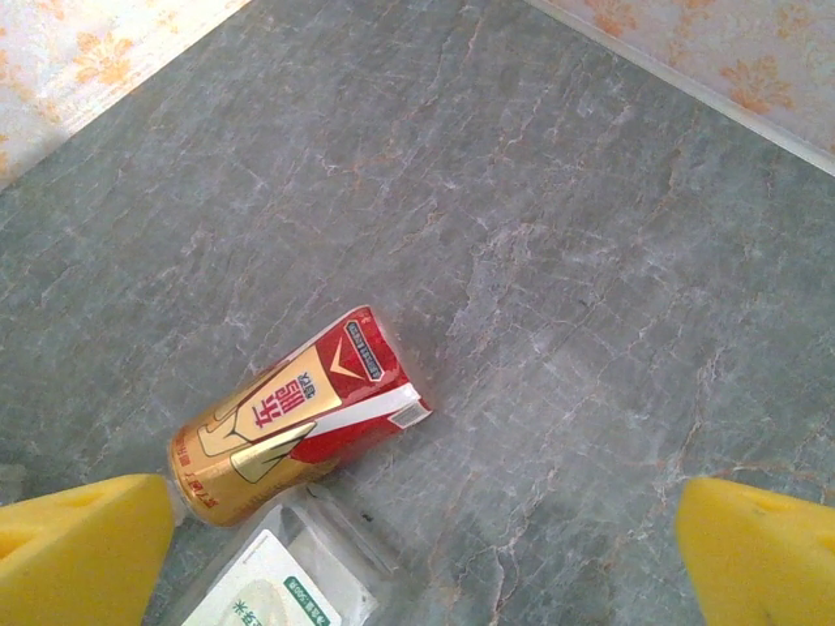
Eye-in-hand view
Input: What translation, in cm, carries the fingertip point onto the white label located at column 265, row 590? Express it along the camera axes: x right, y down, z forward.
Output: -7.7, 10.3, 15.4
Input: where's the red-and-gold labelled bottle relative to the fingertips? xyz in cm, axes x right, y down, z forward
Output: -4.6, 1.1, 17.1
